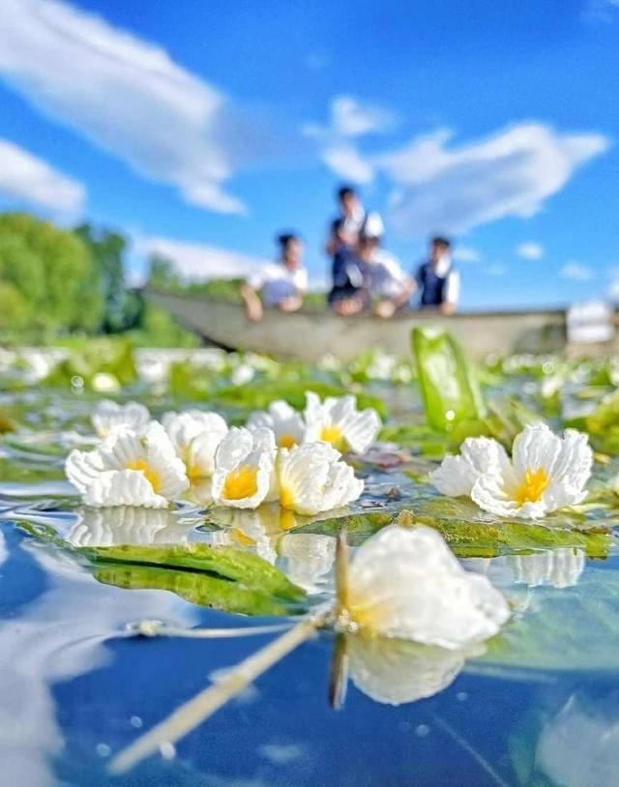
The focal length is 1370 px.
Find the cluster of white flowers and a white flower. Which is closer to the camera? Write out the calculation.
Cluster of white flowers: pixel (224, 456), depth: about 46.2 cm
White flower: pixel (419, 591), depth: about 30.9 cm
Depths: 30.9 < 46.2
Closer: white flower
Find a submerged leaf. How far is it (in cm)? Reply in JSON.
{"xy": [202, 565], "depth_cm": 37.5}
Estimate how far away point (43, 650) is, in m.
0.319
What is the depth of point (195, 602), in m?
0.351
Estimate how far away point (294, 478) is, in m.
0.470
